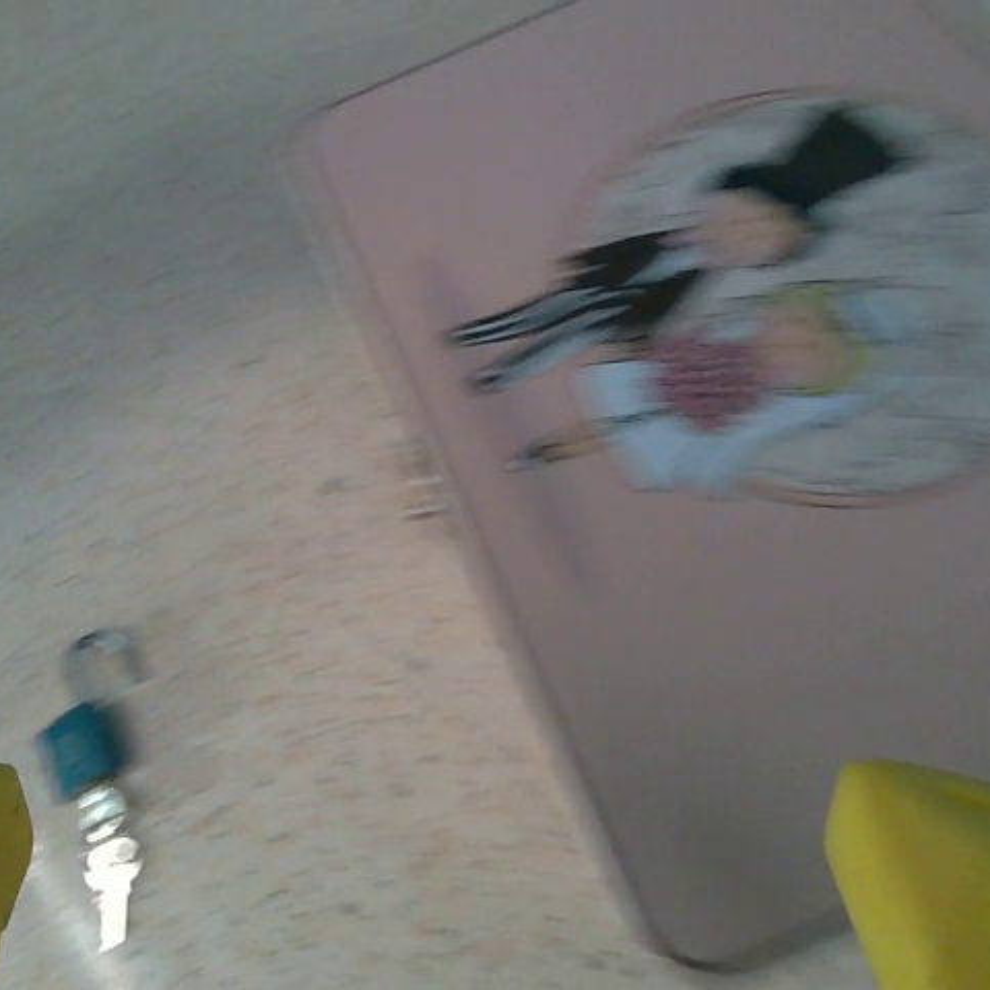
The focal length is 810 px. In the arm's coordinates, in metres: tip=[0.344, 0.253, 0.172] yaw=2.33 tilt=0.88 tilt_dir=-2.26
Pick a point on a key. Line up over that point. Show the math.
Key: at (114, 865)
Going straight down, the gripper lands at: (505, 833)
Gap right in the picture ~ -0.124 m
Gap up in the picture ~ -0.009 m
Picture right, in the arm's axes = (cos(yaw), sin(yaw)) = (cos(2.33), sin(2.33)) = (-0.688, 0.725)
Picture up, in the arm's axes = (-sin(yaw), cos(yaw)) = (-0.725, -0.688)
Move = gap right * picture right + gap up * picture up = -0.124 * (-0.688, 0.725) + (-0.009) * (-0.725, -0.688) = (0.092, -0.084) m
New position = tip + move = (0.344, 0.253) + (0.092, -0.084) = (0.436, 0.169) m
Distance to move = sqrt(0.092**2 + (-0.084)**2) = 0.125 m
Lined up to begin with (within 0.02 m)? 0.125 >= 0.02, so no
